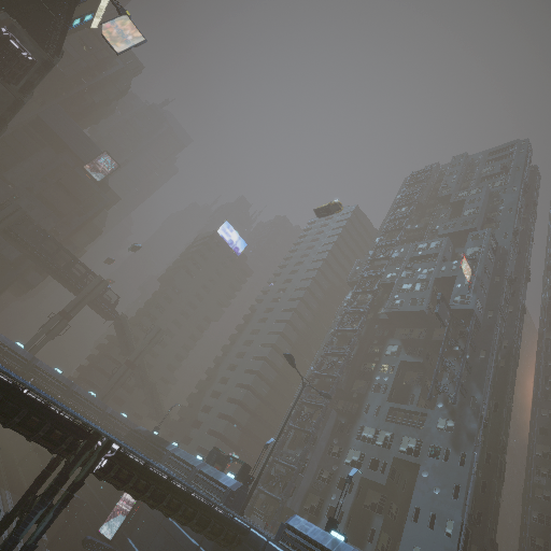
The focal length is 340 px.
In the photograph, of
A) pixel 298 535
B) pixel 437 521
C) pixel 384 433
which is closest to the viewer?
pixel 298 535

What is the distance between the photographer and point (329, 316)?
79.1 metres

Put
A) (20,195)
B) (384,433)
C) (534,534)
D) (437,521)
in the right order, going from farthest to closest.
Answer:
(20,195) > (534,534) > (384,433) > (437,521)

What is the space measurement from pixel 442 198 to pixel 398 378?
3821 cm

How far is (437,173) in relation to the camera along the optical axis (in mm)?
74043

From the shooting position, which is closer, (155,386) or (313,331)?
(155,386)

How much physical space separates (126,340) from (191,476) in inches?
1558

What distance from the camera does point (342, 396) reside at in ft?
153

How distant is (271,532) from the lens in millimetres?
36619

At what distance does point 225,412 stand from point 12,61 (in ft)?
182

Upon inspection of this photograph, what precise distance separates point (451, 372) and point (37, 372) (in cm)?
5210

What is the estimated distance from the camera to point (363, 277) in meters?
59.2

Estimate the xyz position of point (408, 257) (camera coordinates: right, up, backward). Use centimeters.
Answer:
(2156, 284, -5470)

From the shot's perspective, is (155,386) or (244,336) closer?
(155,386)

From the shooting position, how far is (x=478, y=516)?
33384 millimetres

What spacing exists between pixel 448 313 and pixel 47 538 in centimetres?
5309

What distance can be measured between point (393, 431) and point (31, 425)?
3463cm

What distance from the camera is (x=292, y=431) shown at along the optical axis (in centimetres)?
4784

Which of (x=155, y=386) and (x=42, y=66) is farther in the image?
(x=155, y=386)

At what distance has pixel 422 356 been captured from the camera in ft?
142

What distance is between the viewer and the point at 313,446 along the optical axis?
138 feet

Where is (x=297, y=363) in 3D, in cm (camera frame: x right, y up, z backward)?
(464, -1767, -6912)

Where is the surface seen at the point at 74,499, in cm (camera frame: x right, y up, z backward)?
(-2229, -2508, -3932)
